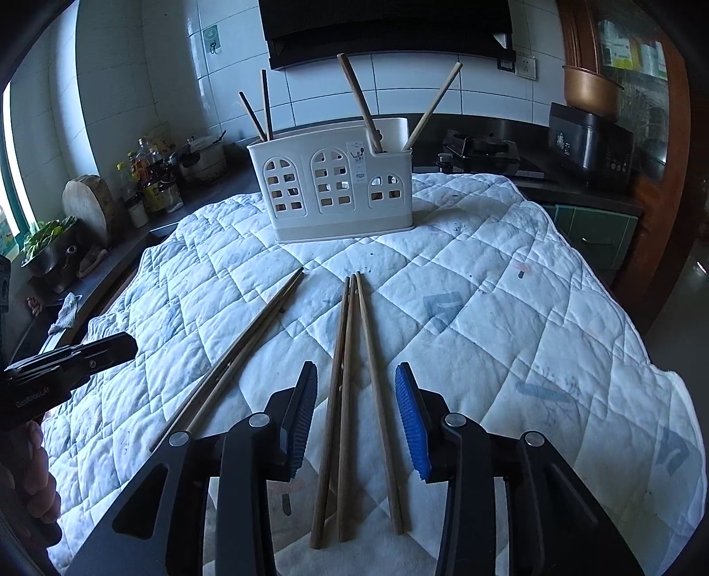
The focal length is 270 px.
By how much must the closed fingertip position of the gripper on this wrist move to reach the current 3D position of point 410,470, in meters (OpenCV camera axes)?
(0.034, 0.066, 0.012)

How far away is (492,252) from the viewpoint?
289mm

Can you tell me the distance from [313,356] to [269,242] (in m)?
0.22

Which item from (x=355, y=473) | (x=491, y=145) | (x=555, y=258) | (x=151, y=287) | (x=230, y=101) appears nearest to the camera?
(x=355, y=473)

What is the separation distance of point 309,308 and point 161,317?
0.20m

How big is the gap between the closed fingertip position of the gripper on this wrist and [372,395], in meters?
0.07

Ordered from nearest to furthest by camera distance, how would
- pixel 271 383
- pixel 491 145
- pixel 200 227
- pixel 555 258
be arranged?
pixel 271 383 → pixel 555 258 → pixel 200 227 → pixel 491 145

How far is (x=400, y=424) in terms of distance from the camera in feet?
0.54

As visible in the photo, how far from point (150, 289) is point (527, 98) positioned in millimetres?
1355

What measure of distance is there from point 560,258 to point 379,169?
0.814 feet

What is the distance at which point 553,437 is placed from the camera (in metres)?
0.13

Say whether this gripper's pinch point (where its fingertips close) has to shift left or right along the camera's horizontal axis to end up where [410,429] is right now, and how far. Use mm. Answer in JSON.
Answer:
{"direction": "right", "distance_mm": 19}

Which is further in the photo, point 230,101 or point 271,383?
point 230,101

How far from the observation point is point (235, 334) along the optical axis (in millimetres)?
244

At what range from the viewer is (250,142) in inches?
36.31

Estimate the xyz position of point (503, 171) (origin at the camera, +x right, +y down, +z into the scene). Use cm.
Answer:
(40.1, -34.8, 58.7)

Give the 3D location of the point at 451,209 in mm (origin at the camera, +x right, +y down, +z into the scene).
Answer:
(148, -139, 376)

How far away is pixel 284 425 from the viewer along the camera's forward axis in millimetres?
78

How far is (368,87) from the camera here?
2.586 ft

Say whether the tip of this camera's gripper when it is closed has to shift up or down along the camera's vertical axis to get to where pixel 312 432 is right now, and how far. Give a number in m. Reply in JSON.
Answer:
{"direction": "down", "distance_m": 0.052}

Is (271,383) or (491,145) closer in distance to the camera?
(271,383)

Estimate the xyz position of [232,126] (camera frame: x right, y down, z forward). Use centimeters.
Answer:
(-50.6, -73.5, 89.0)

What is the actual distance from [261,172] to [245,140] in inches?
34.06

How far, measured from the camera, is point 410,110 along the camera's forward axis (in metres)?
0.84

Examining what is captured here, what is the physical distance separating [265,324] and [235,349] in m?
0.04

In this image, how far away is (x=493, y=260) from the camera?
0.912 ft

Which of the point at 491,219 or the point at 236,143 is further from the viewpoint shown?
the point at 236,143
